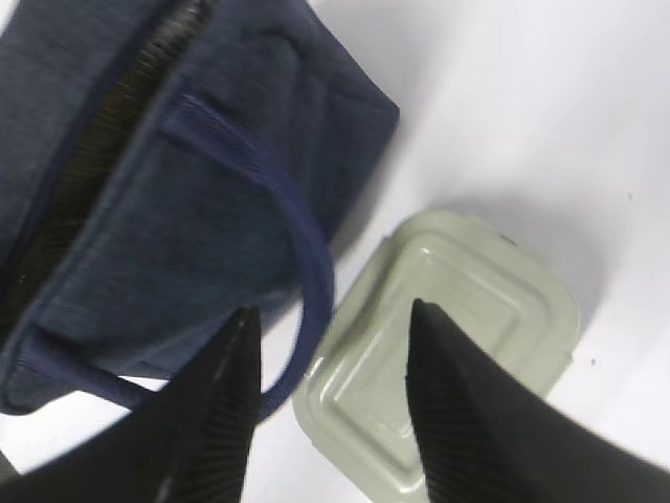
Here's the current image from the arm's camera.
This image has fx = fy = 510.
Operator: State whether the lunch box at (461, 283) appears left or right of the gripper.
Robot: Right.
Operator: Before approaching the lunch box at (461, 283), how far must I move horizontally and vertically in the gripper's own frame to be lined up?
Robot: 6.9 centimeters to the right, 6.2 centimeters down.
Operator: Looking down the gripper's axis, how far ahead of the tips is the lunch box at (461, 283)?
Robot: 13.1 centimeters.
